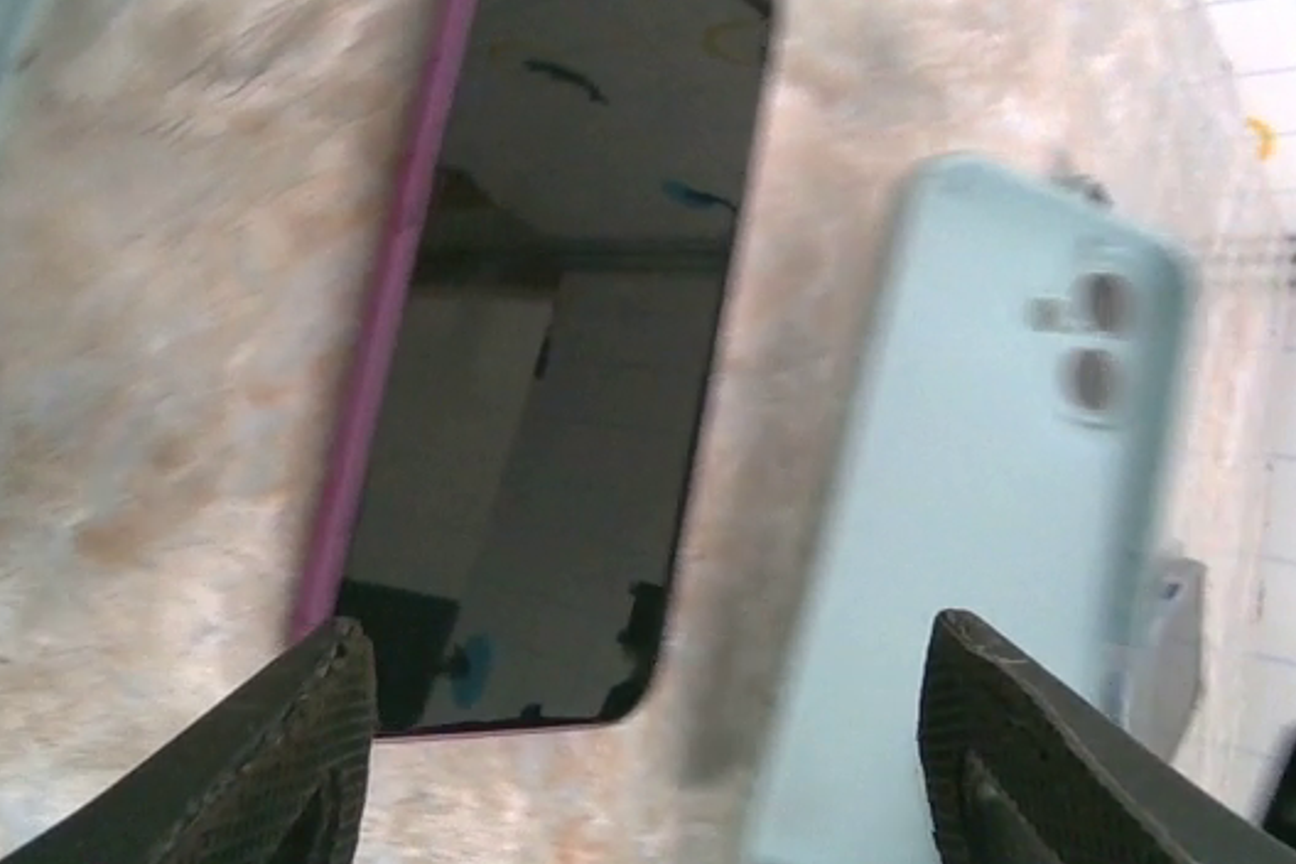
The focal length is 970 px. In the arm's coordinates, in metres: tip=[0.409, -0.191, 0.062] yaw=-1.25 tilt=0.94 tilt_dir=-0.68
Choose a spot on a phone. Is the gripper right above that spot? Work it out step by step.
Phone: at (504, 501)
Where the gripper would land: (368, 578)
Error right in the picture ~ 0.023 m
Error up in the picture ~ 0.007 m
Picture right, in the arm's axes = (cos(yaw), sin(yaw)) = (cos(-1.25), sin(-1.25)) = (0.315, -0.949)
Picture up, in the arm's axes = (-sin(yaw), cos(yaw)) = (0.949, 0.315)
Move = error right * picture right + error up * picture up = 0.023 * (0.315, -0.949) + 0.007 * (0.949, 0.315) = (0.014, -0.020) m
New position = tip + move = (0.409, -0.191) + (0.014, -0.020) = (0.423, -0.211) m
Distance to move = sqrt(0.014**2 + (-0.020)**2) = 0.024 m
Lined up (within 0.02 m)? 0.024 >= 0.02, so no
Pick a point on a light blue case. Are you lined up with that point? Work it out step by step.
Light blue case: at (1007, 452)
Where the gripper would land: (368, 578)
Error right in the picture ~ 0.123 m
Error up in the picture ~ 0.005 m
Picture right, in the arm's axes = (cos(yaw), sin(yaw)) = (cos(-1.25), sin(-1.25)) = (0.315, -0.949)
Picture up, in the arm's axes = (-sin(yaw), cos(yaw)) = (0.949, 0.315)
Move = error right * picture right + error up * picture up = 0.123 * (0.315, -0.949) + 0.005 * (0.949, 0.315) = (0.043, -0.115) m
New position = tip + move = (0.409, -0.191) + (0.043, -0.115) = (0.452, -0.306) m
Distance to move = sqrt(0.043**2 + (-0.115)**2) = 0.123 m
Lined up (within 0.02 m)? 0.123 >= 0.02, so no
